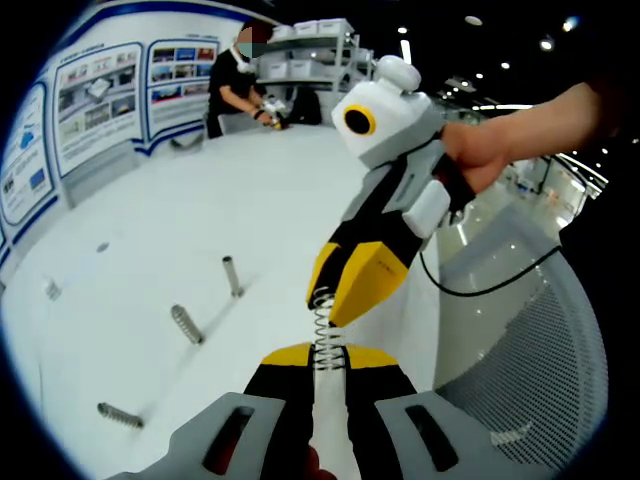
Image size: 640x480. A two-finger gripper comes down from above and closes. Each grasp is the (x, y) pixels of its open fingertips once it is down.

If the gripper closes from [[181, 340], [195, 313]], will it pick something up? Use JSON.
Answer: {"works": true}

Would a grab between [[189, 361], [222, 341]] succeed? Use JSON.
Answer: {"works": false, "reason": "misses"}

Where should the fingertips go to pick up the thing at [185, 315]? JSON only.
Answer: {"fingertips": [[173, 334], [204, 319]]}

